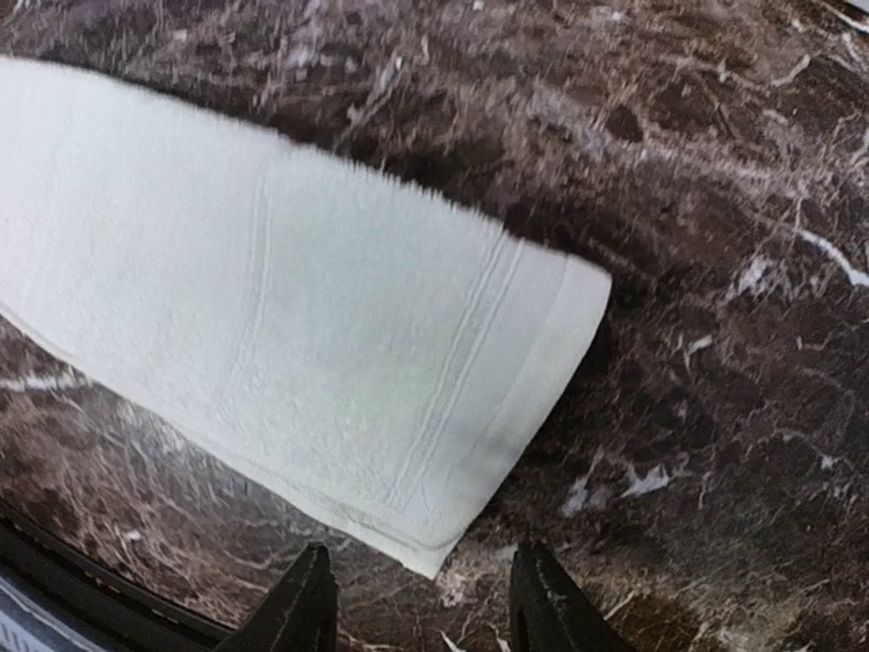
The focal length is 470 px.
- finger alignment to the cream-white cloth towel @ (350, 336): Left 1.0 inches, up 0.6 inches.
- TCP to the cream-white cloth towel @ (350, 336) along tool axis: 3.2 inches.
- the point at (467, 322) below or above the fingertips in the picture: Above.
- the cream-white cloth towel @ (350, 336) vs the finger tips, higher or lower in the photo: Higher.
